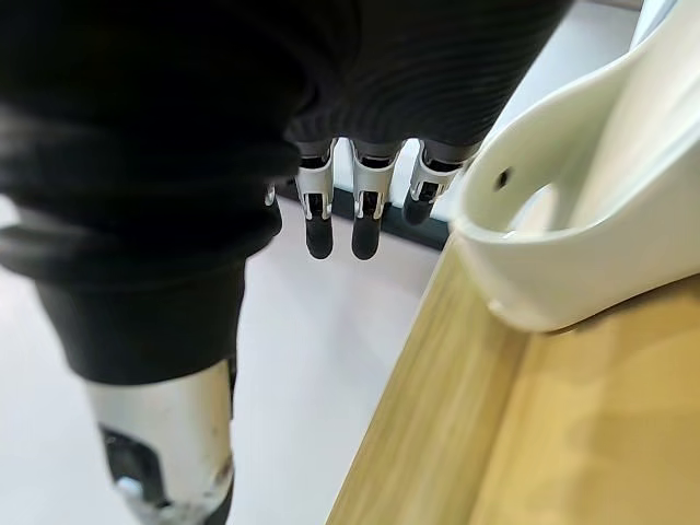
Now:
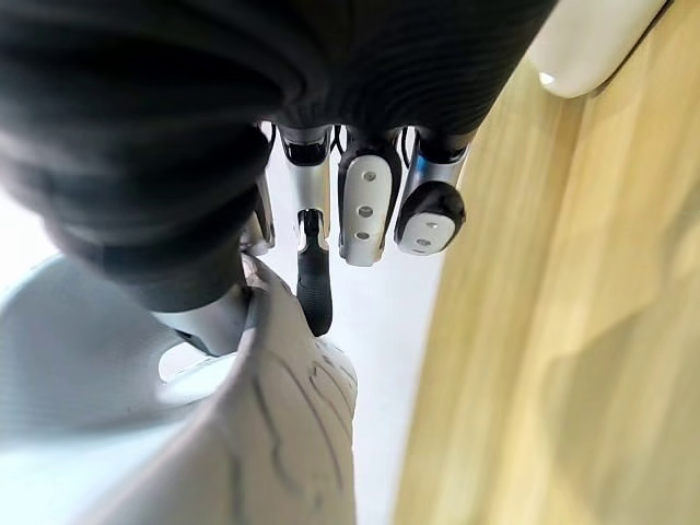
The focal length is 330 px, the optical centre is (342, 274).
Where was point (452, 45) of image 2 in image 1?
on the gripper
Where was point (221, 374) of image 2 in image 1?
out of view
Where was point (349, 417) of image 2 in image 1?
out of view
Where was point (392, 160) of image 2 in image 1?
on the gripper
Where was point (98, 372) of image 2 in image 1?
out of view
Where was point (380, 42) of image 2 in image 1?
on the gripper
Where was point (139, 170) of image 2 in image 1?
on the gripper
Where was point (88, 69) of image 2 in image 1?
on the gripper
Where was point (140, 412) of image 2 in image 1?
out of view
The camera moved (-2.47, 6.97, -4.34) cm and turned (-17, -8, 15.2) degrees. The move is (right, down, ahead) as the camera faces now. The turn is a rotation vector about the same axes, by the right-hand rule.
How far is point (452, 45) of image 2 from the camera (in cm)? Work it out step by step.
Match in image 1: it moves with the camera, so can't triangulate
Estimated depth ≈ 5.2 cm
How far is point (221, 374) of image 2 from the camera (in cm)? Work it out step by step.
Match in image 1: out of view, so can't triangulate
Estimated depth ≈ 8.9 cm
